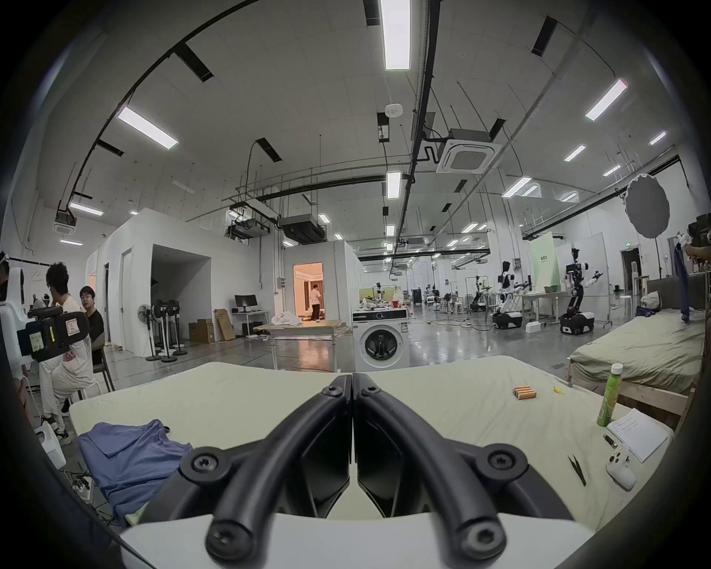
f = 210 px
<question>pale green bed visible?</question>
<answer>yes</answer>
